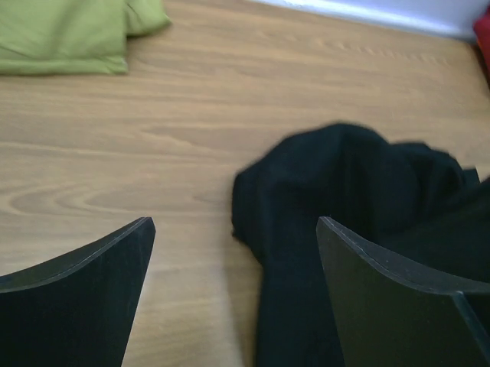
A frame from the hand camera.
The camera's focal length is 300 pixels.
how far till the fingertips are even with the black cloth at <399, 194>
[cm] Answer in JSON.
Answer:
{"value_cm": 7.8}
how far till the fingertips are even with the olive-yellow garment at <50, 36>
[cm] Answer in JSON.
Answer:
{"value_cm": 20.5}
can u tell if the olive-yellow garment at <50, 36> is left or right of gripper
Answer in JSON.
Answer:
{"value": "left"}
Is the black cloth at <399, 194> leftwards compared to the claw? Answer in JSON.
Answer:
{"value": false}
